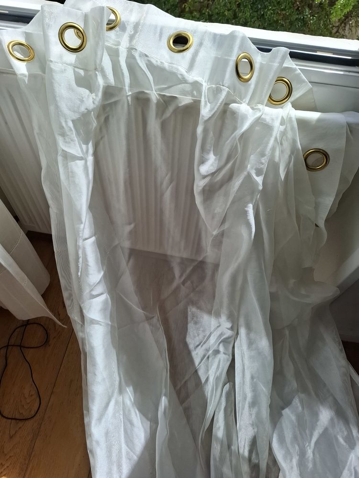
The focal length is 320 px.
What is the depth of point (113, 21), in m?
0.77
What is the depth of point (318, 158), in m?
0.77
